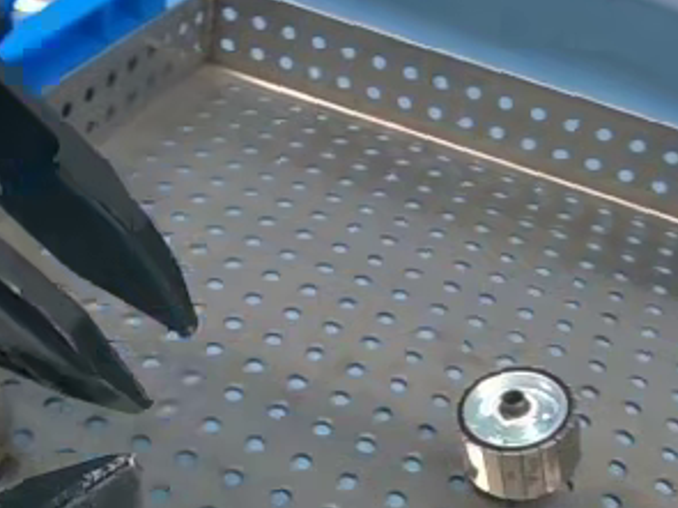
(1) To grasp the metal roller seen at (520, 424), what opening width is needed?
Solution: 0.034 meters.
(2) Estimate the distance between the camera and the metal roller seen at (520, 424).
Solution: 0.271 meters.
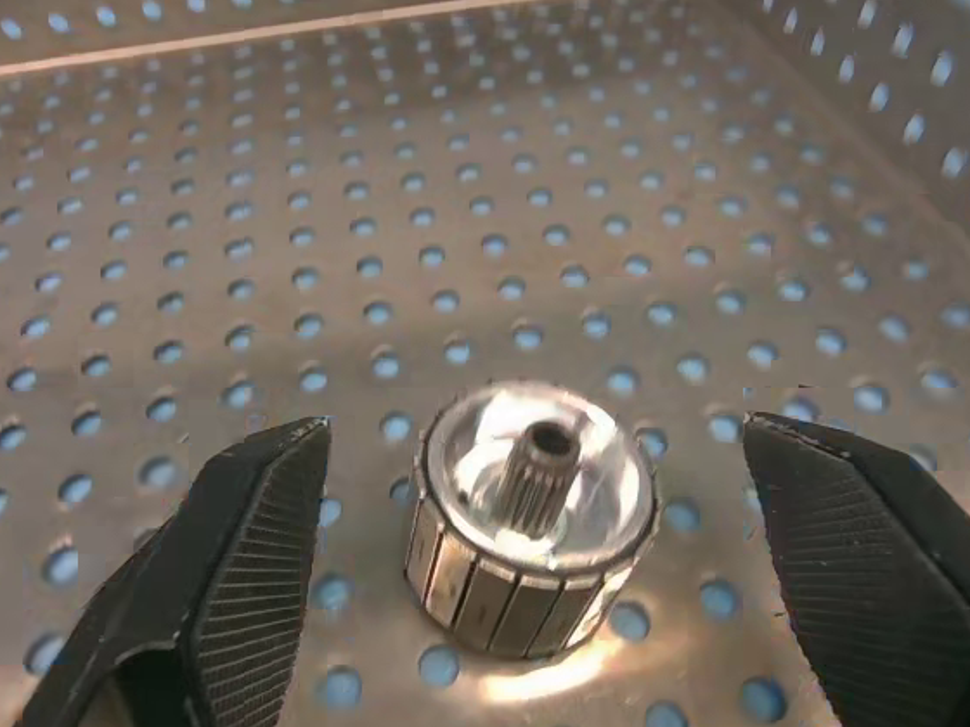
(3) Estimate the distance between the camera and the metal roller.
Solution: 0.098 meters.
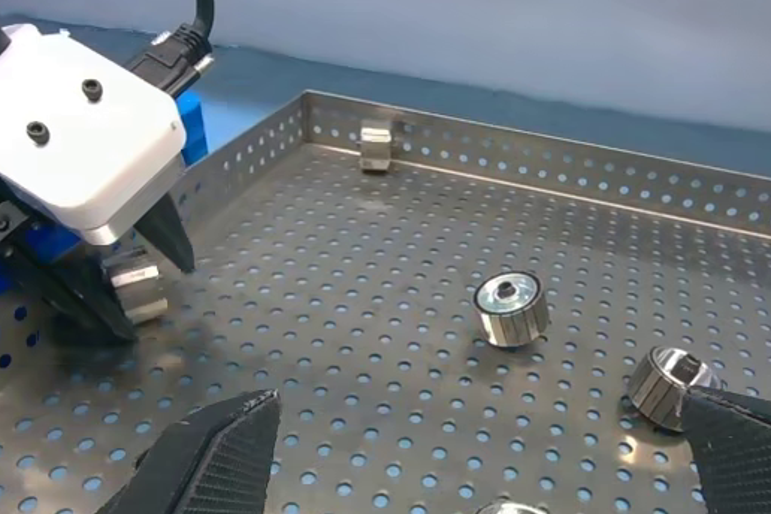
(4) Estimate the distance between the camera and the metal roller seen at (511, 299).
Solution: 0.291 meters.
